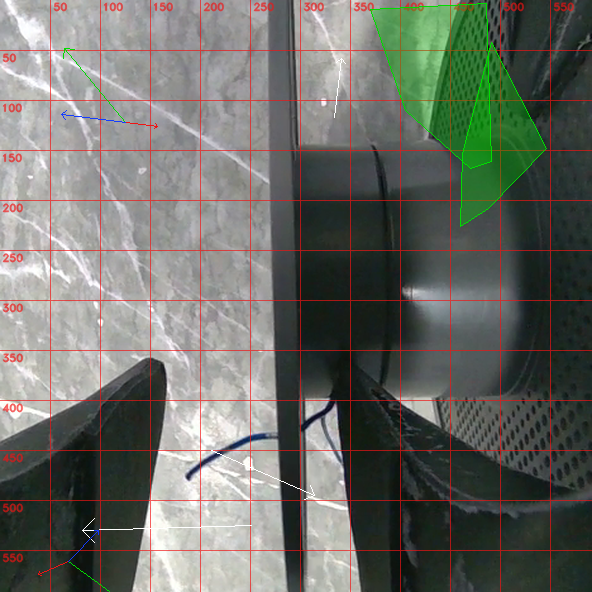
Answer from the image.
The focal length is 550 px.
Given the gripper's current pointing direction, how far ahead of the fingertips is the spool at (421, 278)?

1.4 cm.

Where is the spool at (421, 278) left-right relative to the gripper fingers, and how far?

Roughly 4.4 cm right for the spool at (421, 278).

